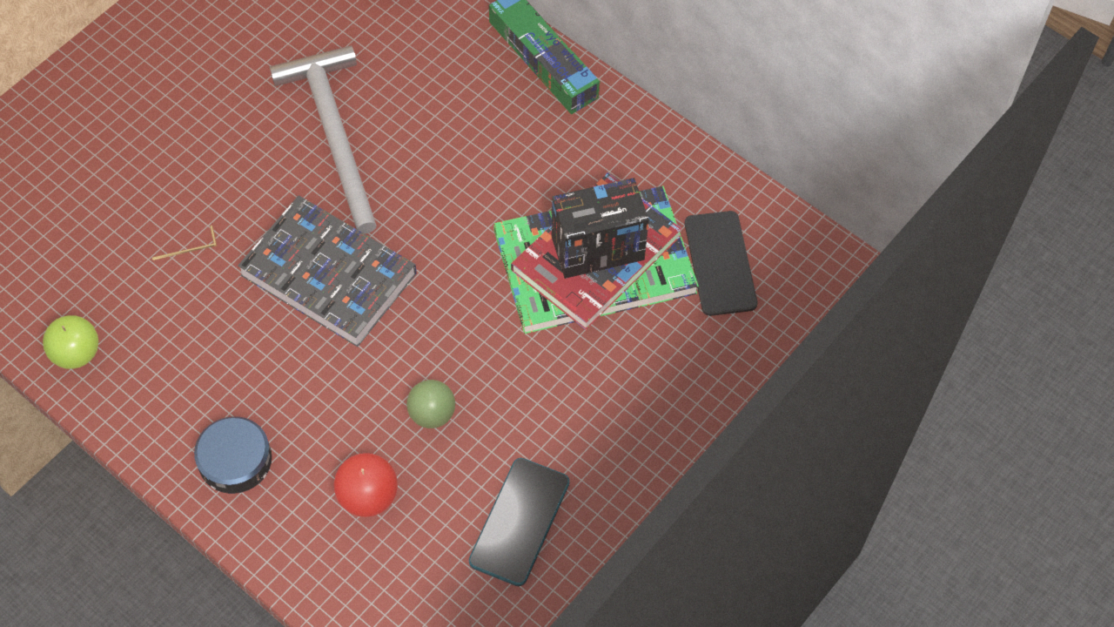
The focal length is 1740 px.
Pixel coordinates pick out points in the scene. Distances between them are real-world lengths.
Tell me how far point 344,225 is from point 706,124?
2.288 feet

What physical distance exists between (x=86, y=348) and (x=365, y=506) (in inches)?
15.42

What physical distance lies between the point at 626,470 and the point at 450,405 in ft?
0.713

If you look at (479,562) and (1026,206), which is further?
(1026,206)

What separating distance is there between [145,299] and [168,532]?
2.821 feet

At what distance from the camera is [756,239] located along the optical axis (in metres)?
2.171

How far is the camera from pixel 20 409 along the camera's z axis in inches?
108.83

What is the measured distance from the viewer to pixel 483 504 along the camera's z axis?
1.998 meters

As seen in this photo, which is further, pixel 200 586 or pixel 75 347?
pixel 200 586

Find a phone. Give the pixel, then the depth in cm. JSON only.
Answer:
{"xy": [721, 263], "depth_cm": 214.5}

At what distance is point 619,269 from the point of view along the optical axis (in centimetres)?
210.5

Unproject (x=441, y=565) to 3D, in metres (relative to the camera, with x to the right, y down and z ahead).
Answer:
(-0.130, 0.284, 1.963)

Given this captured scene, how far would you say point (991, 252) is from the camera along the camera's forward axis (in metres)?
1.957

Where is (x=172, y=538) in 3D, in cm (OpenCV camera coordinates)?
(-63.4, 37.1, 287.5)

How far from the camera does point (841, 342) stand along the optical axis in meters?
1.535

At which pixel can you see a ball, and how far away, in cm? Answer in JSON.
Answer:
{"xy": [431, 404], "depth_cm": 199.9}

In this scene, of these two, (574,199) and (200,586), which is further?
(200,586)

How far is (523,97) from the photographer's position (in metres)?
2.270

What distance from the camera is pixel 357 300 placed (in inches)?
82.49
